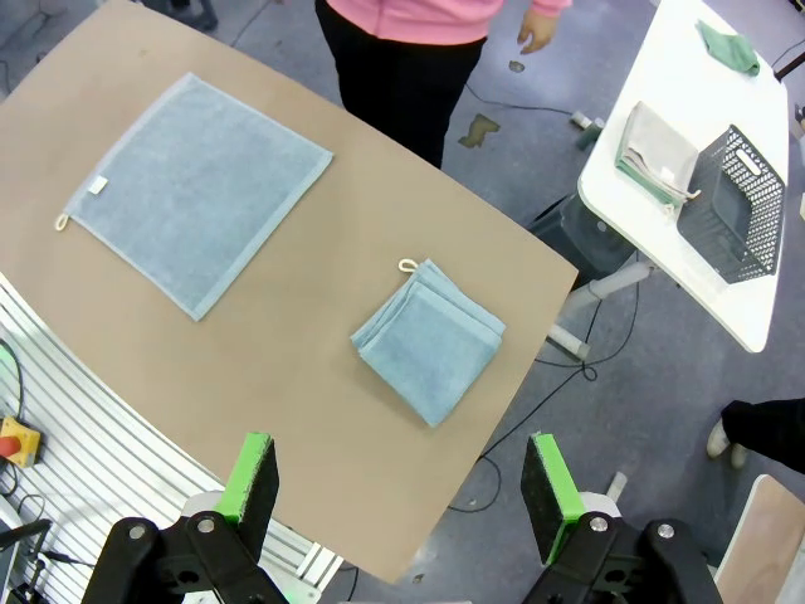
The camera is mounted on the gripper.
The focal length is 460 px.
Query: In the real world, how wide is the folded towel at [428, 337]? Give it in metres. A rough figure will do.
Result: 0.17 m
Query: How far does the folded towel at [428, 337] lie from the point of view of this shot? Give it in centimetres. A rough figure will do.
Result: 66 cm
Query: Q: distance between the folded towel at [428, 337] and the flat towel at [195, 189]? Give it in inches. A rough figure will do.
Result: 17 in
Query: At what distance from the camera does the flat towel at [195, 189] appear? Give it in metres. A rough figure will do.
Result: 0.67 m
